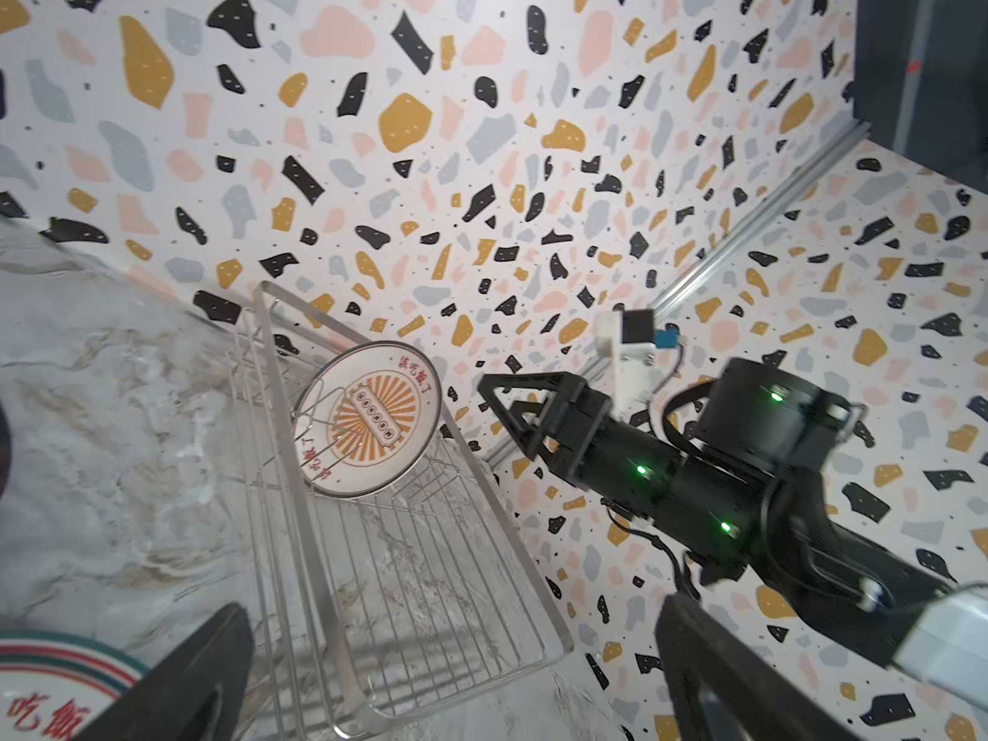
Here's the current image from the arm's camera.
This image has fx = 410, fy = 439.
In this shot, the vertical image direction of the plate at (368,407) with respect to the dish rack at (409,611) is up.
Direction to move the gripper sideways, away from the plate at (368,407): right.
to line up with the gripper, the dish rack at (409,611) should go in the frame to the right.
